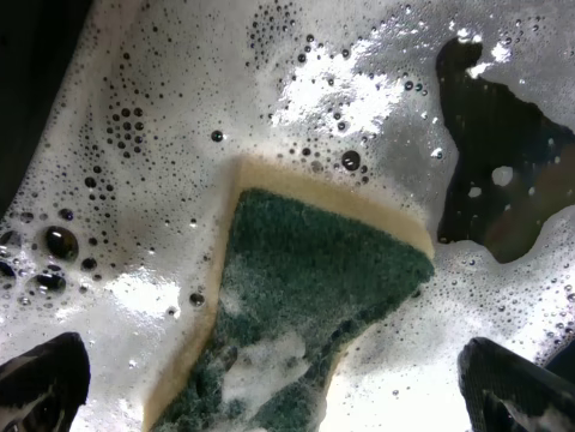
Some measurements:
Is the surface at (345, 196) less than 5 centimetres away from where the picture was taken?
Nope

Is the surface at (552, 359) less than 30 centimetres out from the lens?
Yep

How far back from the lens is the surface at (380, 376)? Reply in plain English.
Its depth is about 13.7 centimetres.

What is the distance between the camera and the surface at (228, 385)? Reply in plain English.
I'd estimate 10.7 centimetres.

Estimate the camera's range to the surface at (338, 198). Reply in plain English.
Estimated at 11.2 centimetres.

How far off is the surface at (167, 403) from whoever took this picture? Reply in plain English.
Depth: 11.8 centimetres.

